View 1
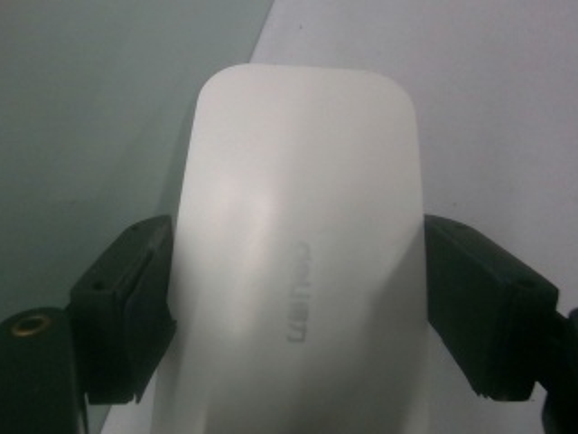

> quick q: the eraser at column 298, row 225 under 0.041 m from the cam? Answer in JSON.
{"answer": false}
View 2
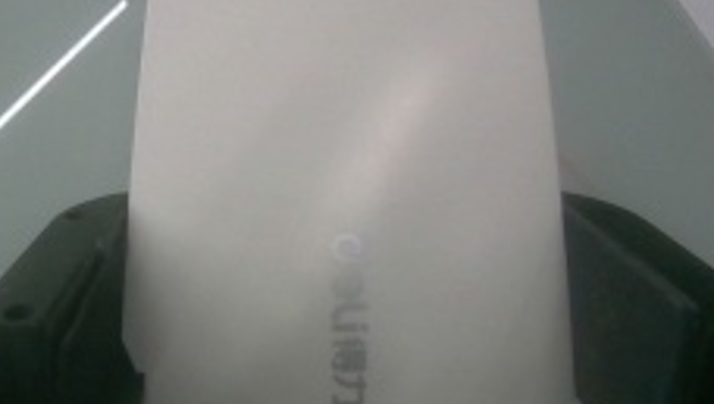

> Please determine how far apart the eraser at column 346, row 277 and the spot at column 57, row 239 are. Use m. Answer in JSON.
{"answer_m": 0.036}
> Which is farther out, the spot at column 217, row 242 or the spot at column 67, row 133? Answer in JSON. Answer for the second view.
{"answer": "spot at column 67, row 133"}
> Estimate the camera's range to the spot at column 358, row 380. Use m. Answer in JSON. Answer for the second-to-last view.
{"answer_m": 0.083}
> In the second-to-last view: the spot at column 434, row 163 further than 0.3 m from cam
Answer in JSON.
{"answer": false}
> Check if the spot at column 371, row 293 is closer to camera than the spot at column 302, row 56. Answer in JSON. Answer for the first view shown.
{"answer": true}
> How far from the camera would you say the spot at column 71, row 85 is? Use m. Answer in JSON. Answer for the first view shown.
{"answer_m": 0.138}
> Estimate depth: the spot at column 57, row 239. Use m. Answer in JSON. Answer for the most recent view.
{"answer_m": 0.081}
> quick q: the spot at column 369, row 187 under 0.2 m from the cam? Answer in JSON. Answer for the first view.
{"answer": true}
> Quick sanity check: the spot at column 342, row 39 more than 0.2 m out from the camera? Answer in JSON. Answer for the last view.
{"answer": false}
